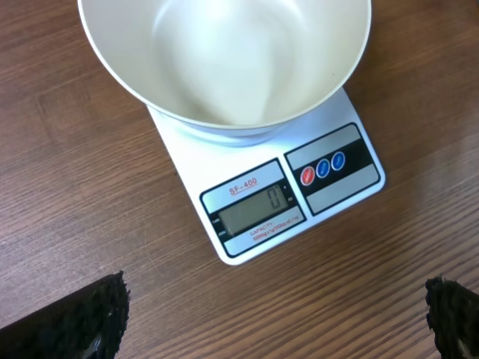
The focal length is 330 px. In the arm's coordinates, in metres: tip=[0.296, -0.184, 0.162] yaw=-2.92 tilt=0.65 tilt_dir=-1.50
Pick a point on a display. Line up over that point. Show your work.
Display: pixel (265, 203)
Going straight down, the gripper lands at: (258, 258)
Gap right in the picture ≈ 0.005 m
Gap up in the picture ≈ 0.043 m
Picture right, in the arm's axes = (cos(yaw), sin(yaw)) = (cos(-2.92), sin(-2.92)) = (-0.976, -0.220)
Picture up, in the arm's axes = (-sin(yaw), cos(yaw)) = (0.220, -0.976)
Move = gap right × picture right + gap up × picture up = 0.005 × (-0.976, -0.220) + 0.043 × (0.220, -0.976) = (0.005, -0.043) m
Goal = tip + move = (0.296, -0.184) + (0.005, -0.043) = (0.301, -0.227) m
Length of the move = √(0.005² + (-0.043)²) = 0.043 m
Lined up already (within 0.02 m)? 0.043 ≥ 0.02, so no
